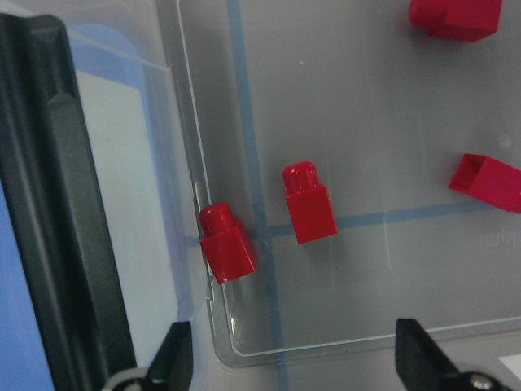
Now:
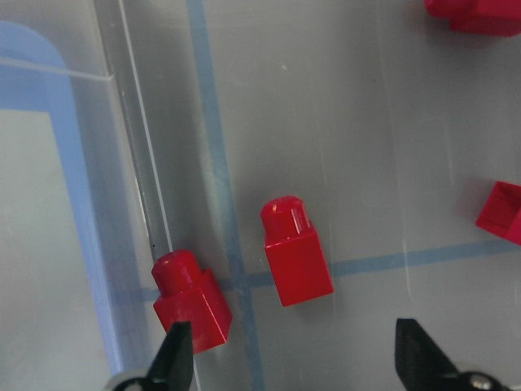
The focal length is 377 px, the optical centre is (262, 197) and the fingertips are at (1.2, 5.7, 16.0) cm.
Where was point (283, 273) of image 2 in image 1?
[299, 216]
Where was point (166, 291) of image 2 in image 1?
[209, 232]
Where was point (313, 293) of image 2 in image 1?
[322, 234]
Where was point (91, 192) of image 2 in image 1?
[155, 155]
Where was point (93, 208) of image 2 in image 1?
[156, 167]
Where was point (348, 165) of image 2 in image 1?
[349, 140]
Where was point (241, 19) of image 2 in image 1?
[269, 24]
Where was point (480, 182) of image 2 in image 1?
[451, 154]
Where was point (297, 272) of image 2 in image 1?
[310, 216]
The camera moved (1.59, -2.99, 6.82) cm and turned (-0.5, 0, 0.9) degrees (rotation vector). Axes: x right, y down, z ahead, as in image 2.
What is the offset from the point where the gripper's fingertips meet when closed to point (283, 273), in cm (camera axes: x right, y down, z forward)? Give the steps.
Match in image 1: (299, 216)
Lens distortion: small
Without the rotation = (299, 216) rotated by (0.5, 0, -0.9) degrees = (299, 212)
Disparity in y = 212 - 273 = -61 px
Pixels from centre = 212 - 197 = 15 px
Depth = (focal length * move down - pixels from centre * move ahead) / disparity = (377 * (-2.99) - 15 * 6.82) / (-61) = (-1127.23 - 102.3) / (-61) = -1229.53 / (-61) = 20.2 cm
Right of the camera = (x - centre x) * depth / focal length = (283 - 262) * 20.2 / 377 = 1.1 cm
Down from the camera = (y - centre y) * depth / focal length = (273 - 197) * 20.2 / 377 = 4.1 cm
Offset = (right, down, depth) - fingertips = (1.1, 4.1, 20.2) - (1.2, 5.7, 16.0) = (-0.1, -1.6, 4.2) cm
Between the fingers? no
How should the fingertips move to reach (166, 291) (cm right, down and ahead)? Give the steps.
Match in image 1: (209, 232)
Lens distortion: small
Without the rotation = (209, 232) rotated by (0.5, 0, -0.9) degrees = (210, 230)
Disparity in y = 230 - 291 = -61 px
Pixels from centre = 230 - 197 = 33 px
Depth = (focal length * move down - pixels from centre * move ahead) / disparity = (377 * (-2.99) - 33 * 6.82) / (-61) = (-1127.23 - 225.06) / (-61) = -1352.29 / (-61) = 22.2 cm
Right of the camera = (x - centre x) * depth / focal length = (166 - 262) * 22.2 / 377 = -5.7 cm
Down from the camera = (y - centre y) * depth / focal length = (291 - 197) * 22.2 / 377 = 5.5 cm
Offset = (right, down, depth) - fingertips = (-5.7, 5.5, 22.2) - (1.2, 5.7, 16.0) = (-6.9, -0.2, 6.2) cm
Between the fingers? no
